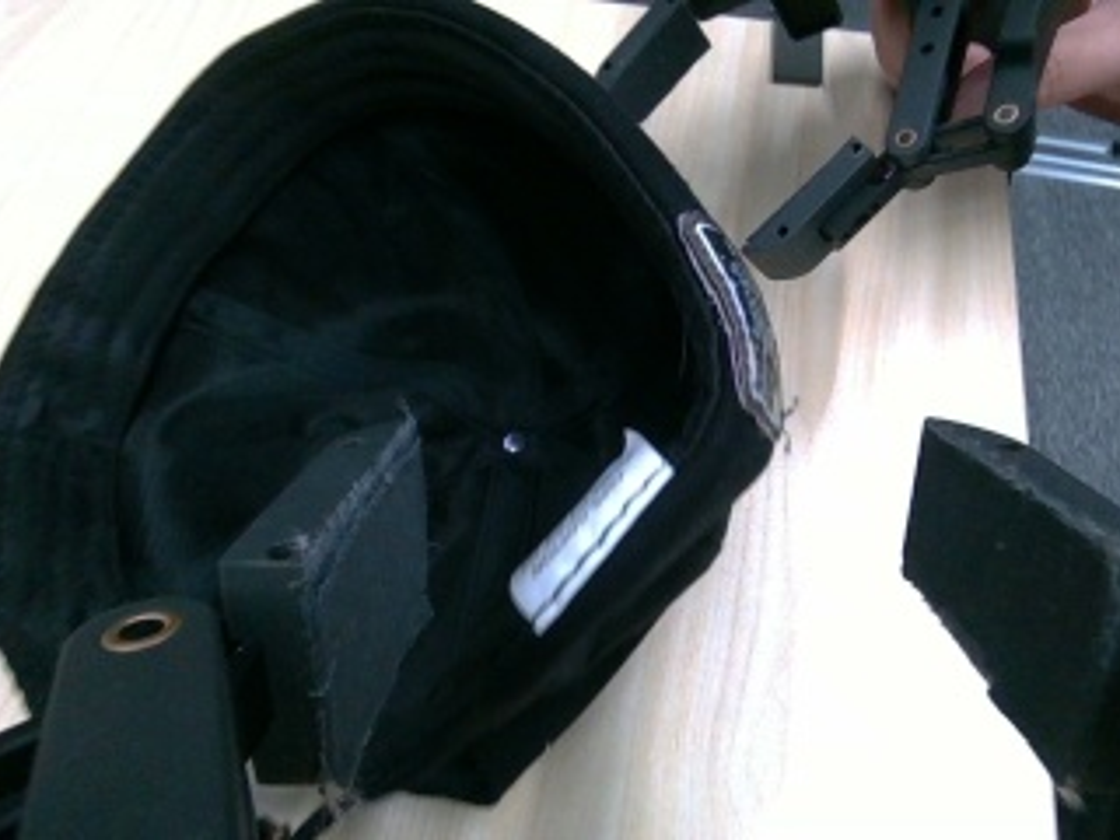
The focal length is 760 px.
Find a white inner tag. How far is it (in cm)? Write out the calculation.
Pixel: (558, 568)
Opposite edges: (523, 610), (652, 449)
Span in pixels = sqrt((652 - 523)**2 + (610 - 449)**2) = 206 px
True span ~ 3.0 cm
Distance = focal length * true span / span in pixels = 760 * 3.0 / 206 = 11.1 cm
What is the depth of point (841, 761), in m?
0.195
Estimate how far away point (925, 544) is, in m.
0.097
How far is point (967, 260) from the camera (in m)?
0.272
